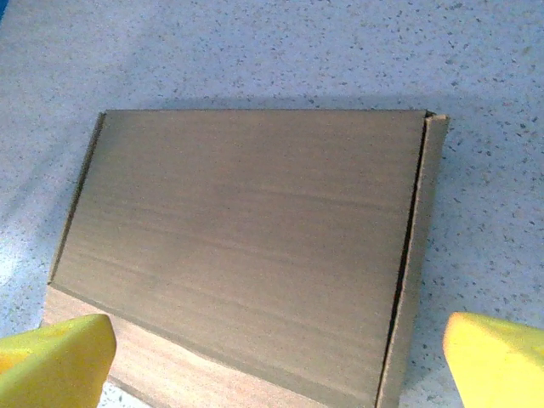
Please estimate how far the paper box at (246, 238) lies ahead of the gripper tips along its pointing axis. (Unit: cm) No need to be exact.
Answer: 11cm.
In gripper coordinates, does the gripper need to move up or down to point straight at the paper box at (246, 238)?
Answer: Down.
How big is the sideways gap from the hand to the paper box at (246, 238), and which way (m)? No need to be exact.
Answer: 0.02m to the left.
